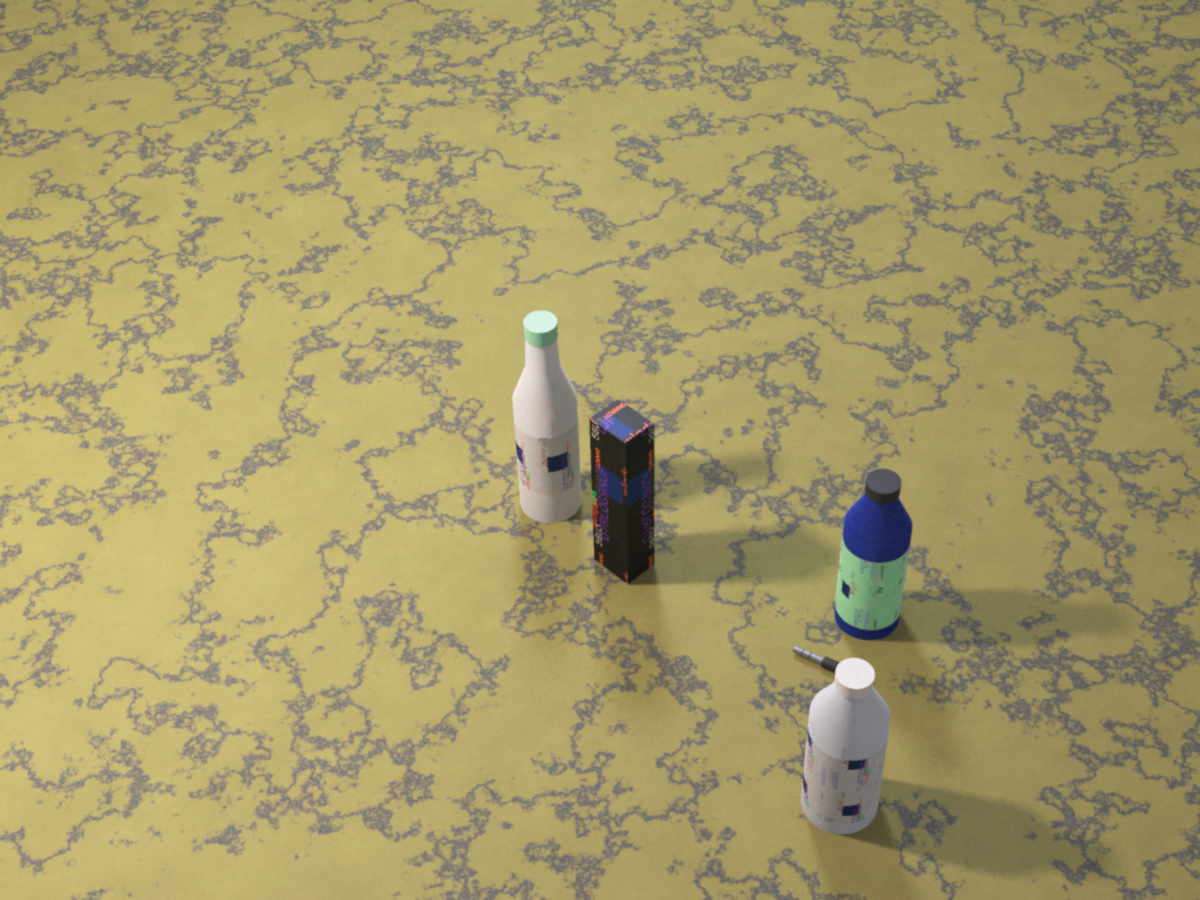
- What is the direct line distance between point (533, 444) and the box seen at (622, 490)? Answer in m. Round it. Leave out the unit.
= 0.1
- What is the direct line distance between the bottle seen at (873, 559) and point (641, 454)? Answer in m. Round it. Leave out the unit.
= 0.2
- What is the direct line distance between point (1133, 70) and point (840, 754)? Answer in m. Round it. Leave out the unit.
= 1.2
